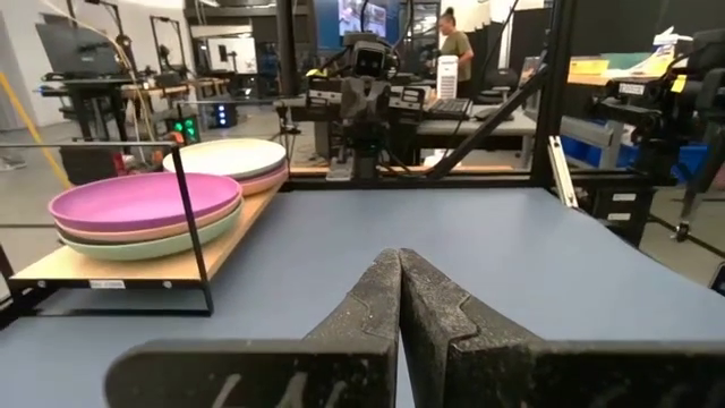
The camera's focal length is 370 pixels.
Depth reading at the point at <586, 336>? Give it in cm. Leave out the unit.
32.8

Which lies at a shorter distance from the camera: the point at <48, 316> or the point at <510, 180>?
point at <48, 316>

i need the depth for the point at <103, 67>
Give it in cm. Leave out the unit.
338.8

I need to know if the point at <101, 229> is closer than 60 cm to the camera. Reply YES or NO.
YES

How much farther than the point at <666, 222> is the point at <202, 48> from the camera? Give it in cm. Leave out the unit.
194.5

